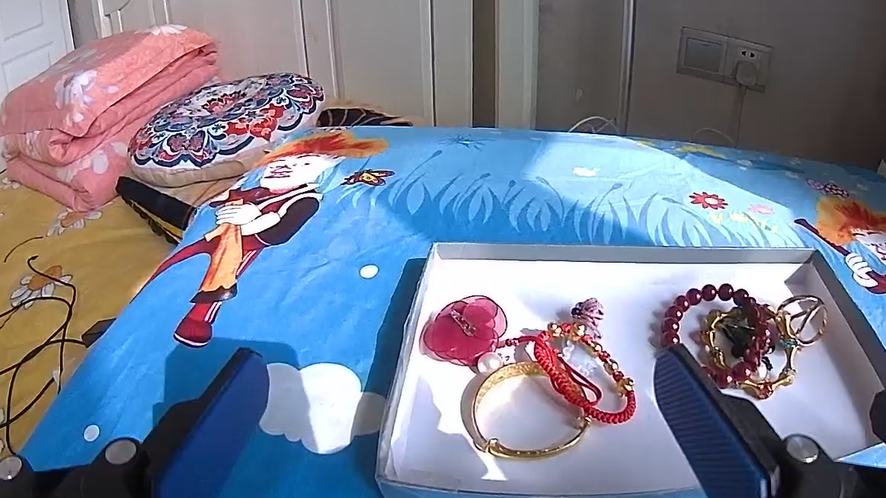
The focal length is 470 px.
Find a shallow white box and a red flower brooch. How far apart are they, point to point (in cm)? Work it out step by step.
Shallow white box: pixel (630, 467), depth ≈ 19.5 cm
Red flower brooch: pixel (469, 326), depth ≈ 25.5 cm
Difference across the image ≈ 9.9 cm
Depth difference = 25.5 - 19.5 = 6.0 cm
Total distance = sqrt(difference across the image^2 + depth difference^2) = sqrt(9.9^2 + 6.0^2) = 11.6 cm
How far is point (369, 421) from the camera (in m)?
0.227
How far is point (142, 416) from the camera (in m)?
0.216
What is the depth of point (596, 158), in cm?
47.9
